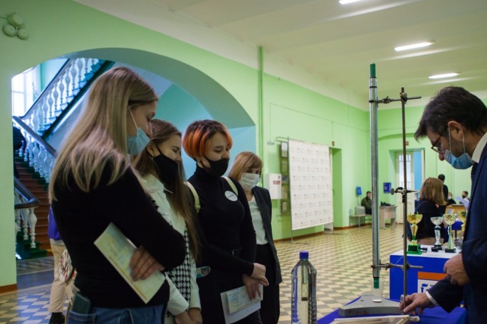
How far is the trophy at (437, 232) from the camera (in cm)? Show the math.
Edge pixels: (436, 216), (439, 250)
Physical size ~ 30.4 cm
Size in pixels = sqrt((439 - 436)**2 + (250 - 216)**2) = 34 px
Focal length ~ 420 px
Depth = focal length * physical size / size in pixels = 420 * 30.4 / 34 = 375.5 cm
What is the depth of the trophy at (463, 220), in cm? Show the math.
Edge pixels: (463, 210), (461, 235)
Physical size ~ 22.8 cm
Size in pixels = sqrt((463 - 461)**2 + (235 - 210)**2) = 25 px
Depth = focal length * physical size / size in pixels = 420 * 22.8 / 25 = 383.0 cm
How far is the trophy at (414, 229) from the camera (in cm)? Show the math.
Edge pixels: (415, 213), (411, 252)
Physical size ~ 33.5 cm
Size in pixels = sqrt((415 - 411)**2 + (252 - 213)**2) = 39 px
Depth = focal length * physical size / size in pixels = 420 * 33.5 / 39 = 360.8 cm
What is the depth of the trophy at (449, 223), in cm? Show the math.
Edge pixels: (449, 214), (450, 252)
Physical size ~ 34.4 cm
Size in pixels = sqrt((450 - 449)**2 + (252 - 214)**2) = 38 px
Depth = focal length * physical size / size in pixels = 420 * 34.4 / 38 = 380.2 cm
